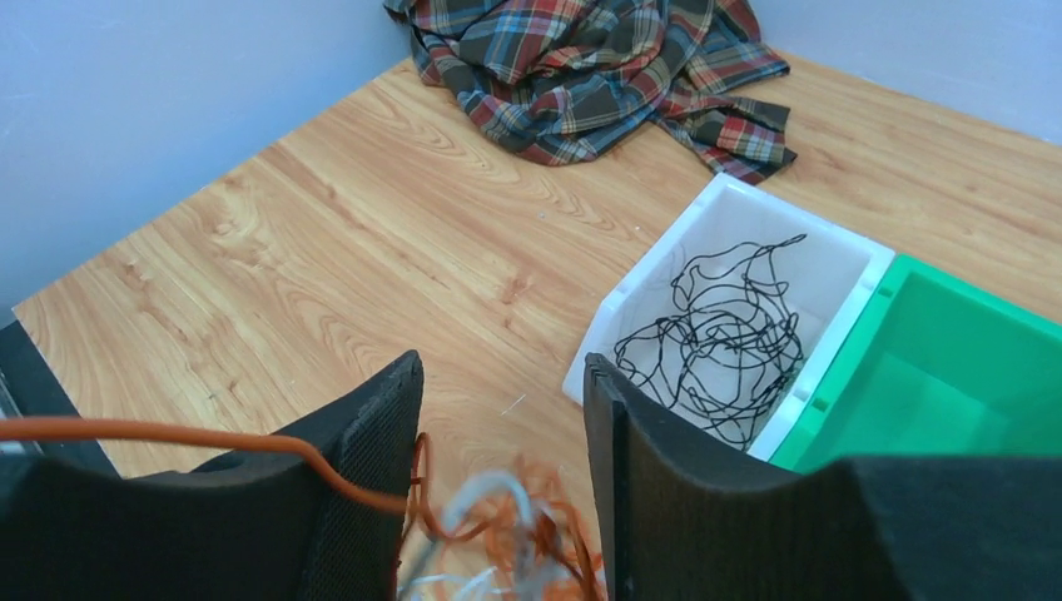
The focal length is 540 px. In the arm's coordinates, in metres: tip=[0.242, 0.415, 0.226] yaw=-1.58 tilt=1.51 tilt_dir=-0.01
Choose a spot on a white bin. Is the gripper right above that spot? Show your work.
White bin: at (830, 266)
Where the gripper would land: (542, 543)
Offset right in the picture ≈ 0.193 m
Offset up in the picture ≈ 0.149 m
Picture right, in the arm's axes = (cos(yaw), sin(yaw)) = (cos(-1.58), sin(-1.58)) = (-0.009, -1.000)
Picture up, in the arm's axes = (-sin(yaw), cos(yaw)) = (1.000, -0.009)
Move = offset right · picture right + offset up · picture up = 0.193 · (-0.009, -1.000) + 0.149 · (1.000, -0.009) = (0.147, -0.194) m
New position = tip + move = (0.242, 0.415) + (0.147, -0.194) = (0.389, 0.221) m
Length of the move = √(0.147² + (-0.194)²) = 0.243 m
Lined up (within 0.02 m)? 0.243 ≥ 0.02, so no
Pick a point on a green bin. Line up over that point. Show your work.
Green bin: at (942, 381)
Where the gripper would land: (542, 543)
Offset right in the picture ≈ 0.268 m
Offset up in the picture ≈ 0.093 m
Picture right, in the arm's axes = (cos(yaw), sin(yaw)) = (cos(-1.58), sin(-1.58)) = (-0.009, -1.000)
Picture up, in the arm's axes = (-sin(yaw), cos(yaw)) = (1.000, -0.009)
Move = offset right · picture right + offset up · picture up = 0.268 · (-0.009, -1.000) + 0.093 · (1.000, -0.009) = (0.091, -0.269) m
New position = tip + move = (0.242, 0.415) + (0.091, -0.269) = (0.333, 0.146) m
Length of the move = √(0.091² + (-0.269)²) = 0.284 m
Already lined up (within 0.02 m)? 0.284 ≥ 0.02, so no
